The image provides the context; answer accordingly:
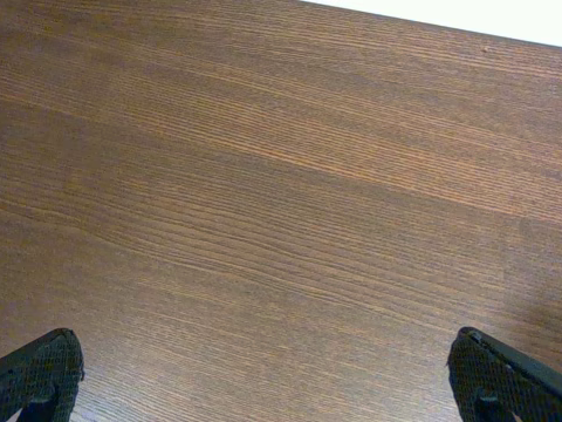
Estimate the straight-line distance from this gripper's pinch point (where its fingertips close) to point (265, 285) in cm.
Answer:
21.9

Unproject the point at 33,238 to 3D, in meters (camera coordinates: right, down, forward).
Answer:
(-0.218, 0.024, 0.326)

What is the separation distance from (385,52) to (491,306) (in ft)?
0.75

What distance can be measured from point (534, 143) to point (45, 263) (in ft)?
1.40

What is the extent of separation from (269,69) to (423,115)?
13.7 cm

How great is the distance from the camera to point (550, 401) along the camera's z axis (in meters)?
0.06

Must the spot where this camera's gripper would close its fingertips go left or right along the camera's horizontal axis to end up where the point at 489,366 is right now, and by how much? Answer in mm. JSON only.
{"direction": "right", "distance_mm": 47}

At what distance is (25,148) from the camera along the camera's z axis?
1.106 feet

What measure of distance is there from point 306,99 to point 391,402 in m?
0.26

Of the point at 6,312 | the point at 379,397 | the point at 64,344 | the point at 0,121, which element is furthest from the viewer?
the point at 0,121

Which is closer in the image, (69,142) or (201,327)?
(201,327)

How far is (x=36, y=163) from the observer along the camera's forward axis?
335 mm

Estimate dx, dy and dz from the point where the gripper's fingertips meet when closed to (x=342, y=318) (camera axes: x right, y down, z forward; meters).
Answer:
(0.053, 0.052, 0.211)

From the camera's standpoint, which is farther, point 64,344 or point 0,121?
point 0,121

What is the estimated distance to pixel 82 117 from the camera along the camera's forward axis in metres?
0.34

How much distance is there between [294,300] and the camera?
12.18 inches

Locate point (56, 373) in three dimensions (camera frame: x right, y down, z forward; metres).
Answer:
(-0.050, 0.036, 0.083)

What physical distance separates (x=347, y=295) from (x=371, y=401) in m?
0.08

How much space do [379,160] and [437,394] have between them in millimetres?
191

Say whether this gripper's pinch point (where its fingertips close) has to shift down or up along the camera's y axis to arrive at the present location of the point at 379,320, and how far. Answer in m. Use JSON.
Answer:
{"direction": "down", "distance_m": 0.053}

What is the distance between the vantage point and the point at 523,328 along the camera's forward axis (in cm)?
29.9

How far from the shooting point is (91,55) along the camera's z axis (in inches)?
13.57

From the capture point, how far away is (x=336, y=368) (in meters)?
0.30

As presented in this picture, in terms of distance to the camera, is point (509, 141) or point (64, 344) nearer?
point (64, 344)

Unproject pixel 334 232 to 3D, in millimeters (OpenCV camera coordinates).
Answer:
(44, 18, 314)

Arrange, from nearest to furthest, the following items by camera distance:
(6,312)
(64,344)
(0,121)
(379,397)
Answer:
(64,344)
(379,397)
(6,312)
(0,121)

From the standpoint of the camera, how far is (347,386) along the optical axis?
11.82 inches
